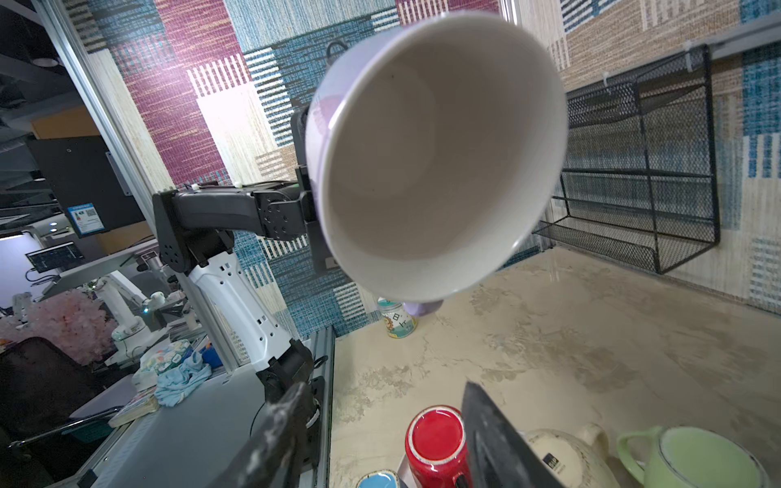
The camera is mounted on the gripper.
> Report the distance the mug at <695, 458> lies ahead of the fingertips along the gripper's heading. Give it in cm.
6 cm
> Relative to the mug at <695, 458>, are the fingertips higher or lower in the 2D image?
Higher
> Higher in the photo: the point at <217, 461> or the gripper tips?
The gripper tips
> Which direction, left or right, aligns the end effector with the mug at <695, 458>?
Right
